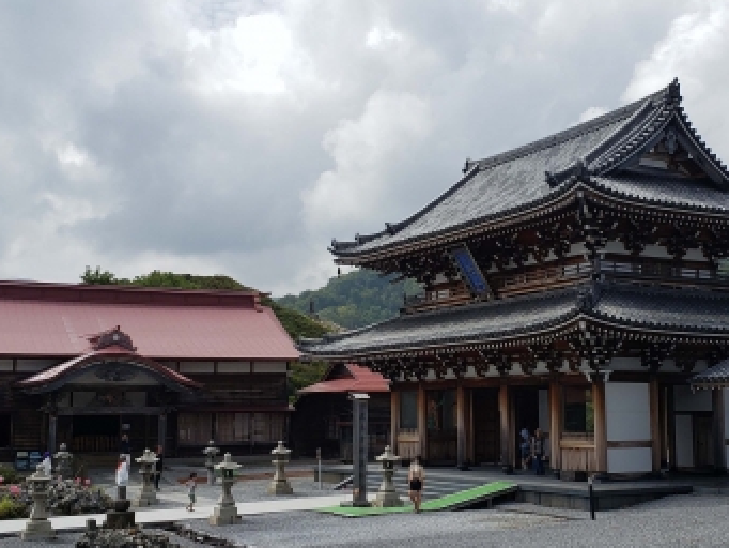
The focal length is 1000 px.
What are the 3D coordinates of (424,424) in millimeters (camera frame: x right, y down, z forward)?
(1889, 4737, 31292)

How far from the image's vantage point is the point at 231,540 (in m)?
19.1

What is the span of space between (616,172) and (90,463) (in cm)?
2412

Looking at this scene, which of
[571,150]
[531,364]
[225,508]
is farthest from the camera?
[571,150]

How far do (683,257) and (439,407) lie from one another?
910cm

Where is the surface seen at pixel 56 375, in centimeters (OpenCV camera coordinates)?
(-1074, 358, 3658)

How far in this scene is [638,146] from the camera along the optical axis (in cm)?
2738

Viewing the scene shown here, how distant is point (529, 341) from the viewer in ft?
80.6

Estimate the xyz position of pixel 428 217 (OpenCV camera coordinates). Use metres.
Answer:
(2.29, -2.02, 35.46)

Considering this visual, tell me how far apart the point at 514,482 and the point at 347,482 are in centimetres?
824

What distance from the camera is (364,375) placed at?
45435mm

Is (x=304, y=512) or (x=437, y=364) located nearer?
(x=304, y=512)

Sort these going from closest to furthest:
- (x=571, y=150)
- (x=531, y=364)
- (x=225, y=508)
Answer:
(x=225, y=508) < (x=531, y=364) < (x=571, y=150)

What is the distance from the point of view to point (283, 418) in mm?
44932

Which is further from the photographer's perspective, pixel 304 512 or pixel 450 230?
pixel 450 230

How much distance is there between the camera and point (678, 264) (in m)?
27.5

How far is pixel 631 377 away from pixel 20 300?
2963 centimetres

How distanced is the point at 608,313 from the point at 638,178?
6.15m

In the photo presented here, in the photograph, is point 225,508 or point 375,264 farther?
point 375,264

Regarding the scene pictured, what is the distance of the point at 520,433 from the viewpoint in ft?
97.7

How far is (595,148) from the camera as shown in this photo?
28.1 m

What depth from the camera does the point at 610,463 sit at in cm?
2390

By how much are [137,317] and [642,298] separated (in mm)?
26683
